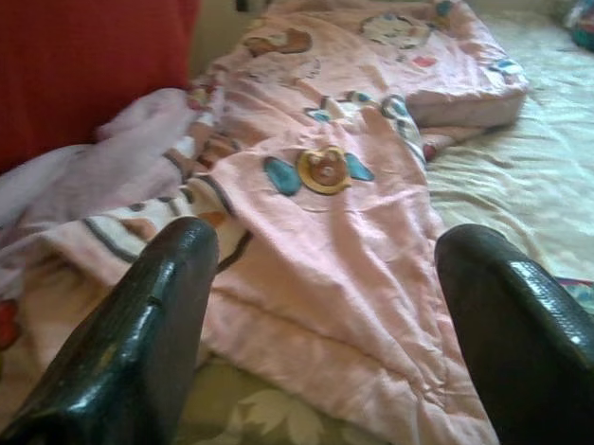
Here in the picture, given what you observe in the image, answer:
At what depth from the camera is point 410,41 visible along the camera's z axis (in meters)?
0.963

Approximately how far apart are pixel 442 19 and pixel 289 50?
51.3 cm

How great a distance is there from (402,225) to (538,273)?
354 millimetres

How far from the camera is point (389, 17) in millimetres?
1077

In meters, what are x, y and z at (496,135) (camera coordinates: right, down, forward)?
(0.347, -0.151, 0.659)

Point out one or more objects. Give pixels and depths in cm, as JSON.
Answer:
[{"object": "pink blanket", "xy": [355, 241], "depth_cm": 39.8}]

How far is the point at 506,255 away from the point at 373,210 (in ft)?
1.179

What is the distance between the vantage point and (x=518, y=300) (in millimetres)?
67

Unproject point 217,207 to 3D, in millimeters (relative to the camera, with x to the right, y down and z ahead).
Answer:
(-83, -15, 395)

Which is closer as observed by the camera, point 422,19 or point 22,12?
point 22,12

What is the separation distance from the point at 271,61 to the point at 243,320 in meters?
0.666

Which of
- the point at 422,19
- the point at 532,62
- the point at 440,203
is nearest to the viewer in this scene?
the point at 440,203

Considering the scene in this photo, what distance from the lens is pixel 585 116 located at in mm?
730

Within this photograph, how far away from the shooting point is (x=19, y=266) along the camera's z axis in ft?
1.134

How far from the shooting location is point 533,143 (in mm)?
649

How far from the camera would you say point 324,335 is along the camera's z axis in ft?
1.092

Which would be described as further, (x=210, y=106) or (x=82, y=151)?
(x=210, y=106)

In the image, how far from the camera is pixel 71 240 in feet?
1.026
